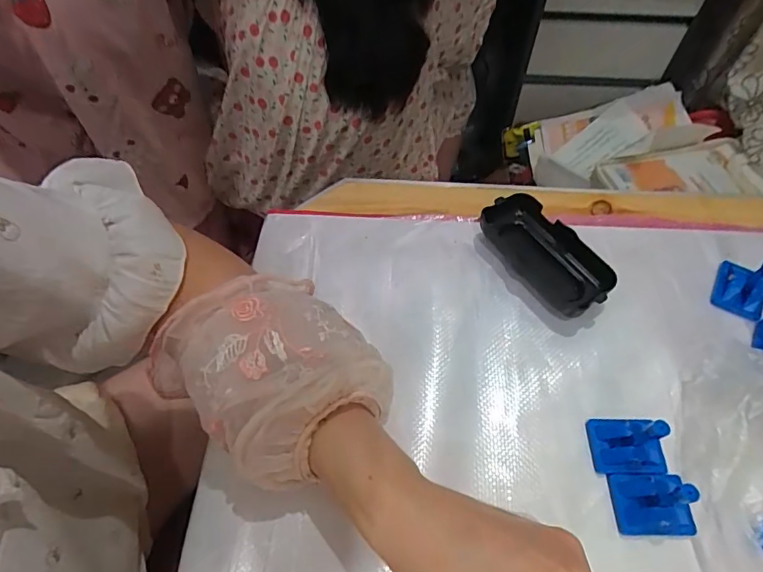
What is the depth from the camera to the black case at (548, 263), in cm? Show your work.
Edge pixels: (495, 199), (601, 303)
Physical span across the line of sight ≈ 11.7 cm
Span in pixels = √((601 - 495)² + (303 - 199)²) = 148 px
Focal length ≈ 480 px
Depth = focal length × physical span / span in pixels = 480 × 11.7 / 148 = 37.9 cm
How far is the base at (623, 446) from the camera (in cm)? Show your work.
Edge pixels: (586, 431), (670, 431)
Physical span across the line of sight ≈ 5.2 cm
Span in pixels = 670 - 586 = 84 px
Depth = focal length × physical span / span in pixels = 480 × 5.2 / 84 = 29.7 cm
